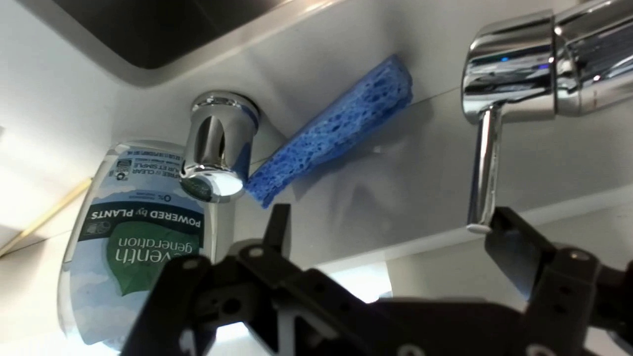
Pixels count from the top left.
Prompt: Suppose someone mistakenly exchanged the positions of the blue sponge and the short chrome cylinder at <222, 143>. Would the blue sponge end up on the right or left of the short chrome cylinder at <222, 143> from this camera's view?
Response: left

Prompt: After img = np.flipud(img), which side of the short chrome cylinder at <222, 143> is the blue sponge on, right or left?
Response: right

